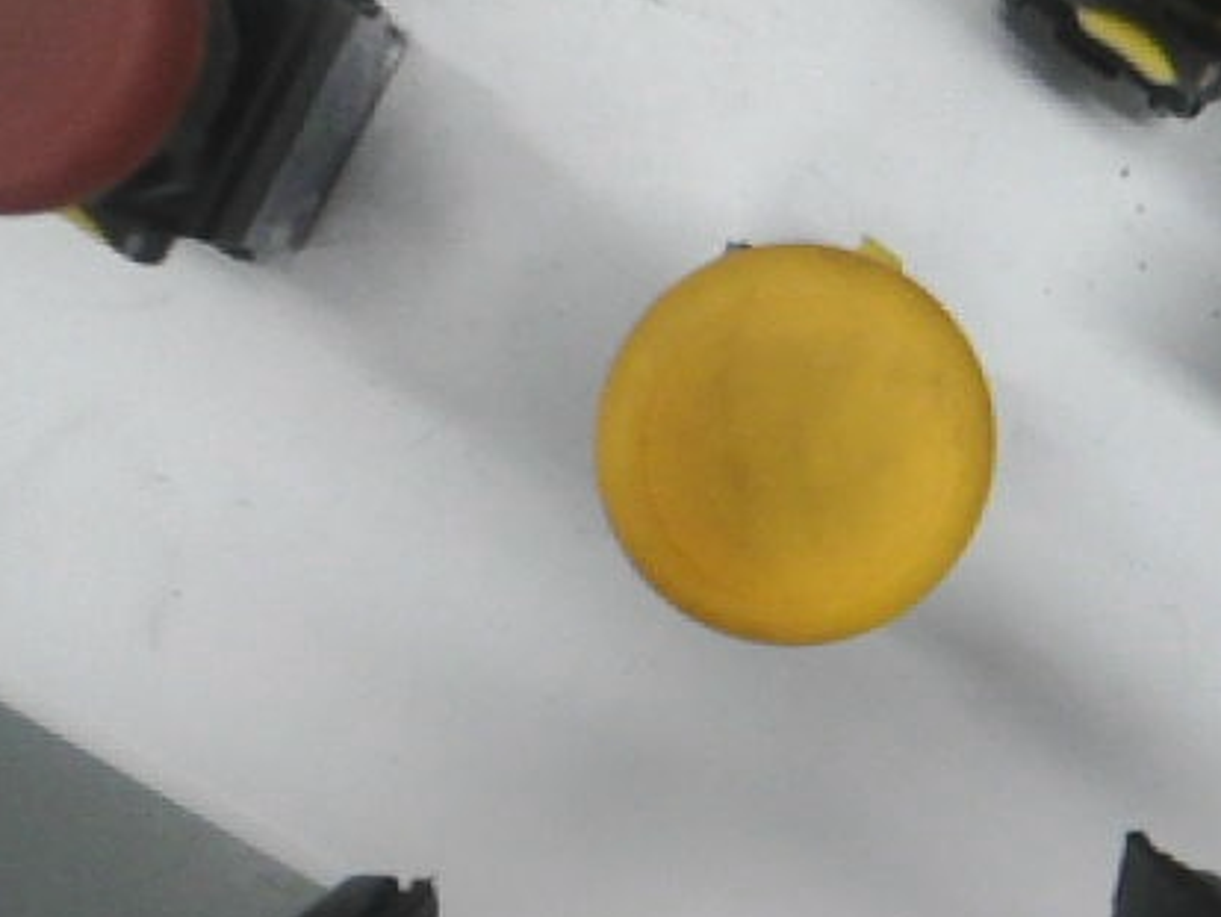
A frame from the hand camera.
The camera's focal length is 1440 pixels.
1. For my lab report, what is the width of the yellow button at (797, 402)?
I'd estimate 3.7 cm.
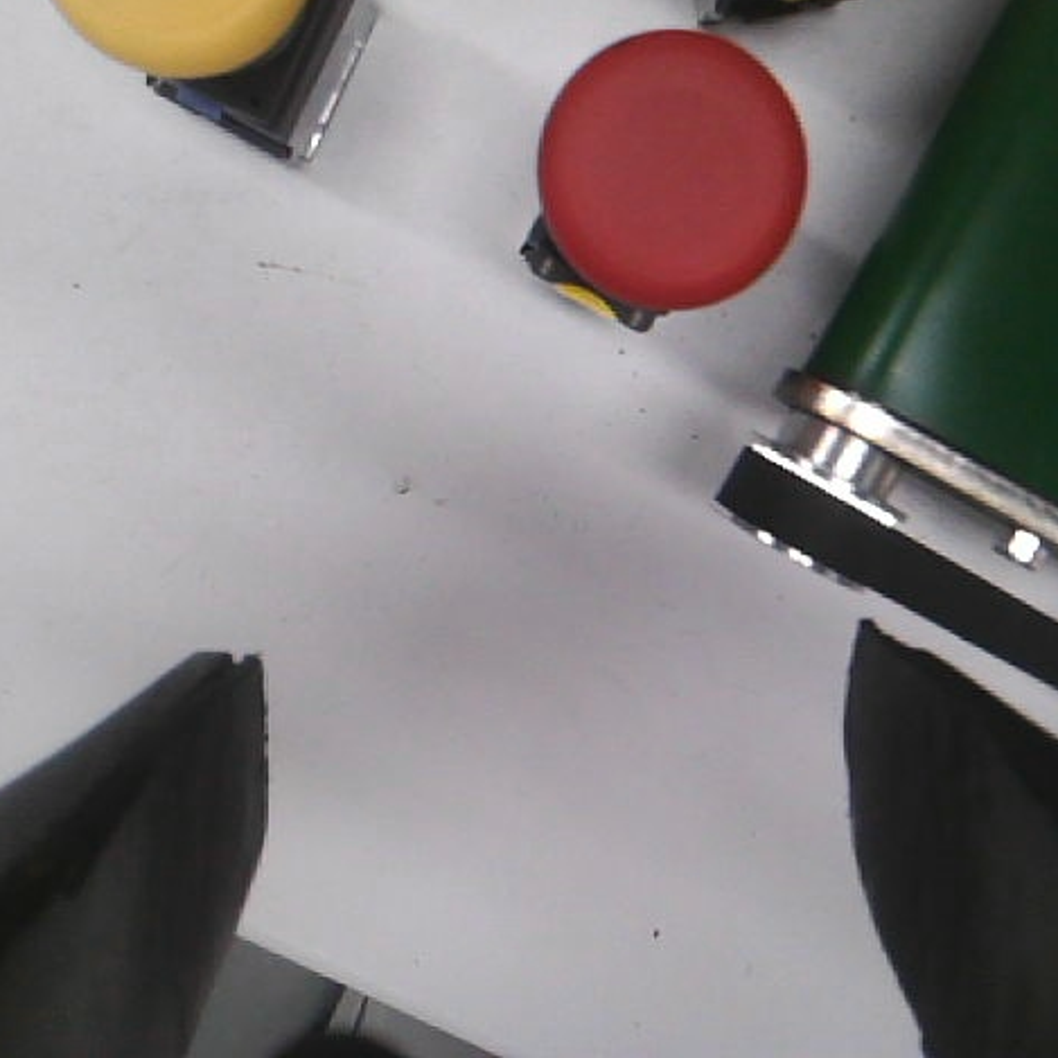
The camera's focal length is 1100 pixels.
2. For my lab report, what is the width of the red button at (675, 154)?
I'd estimate 3.7 cm.
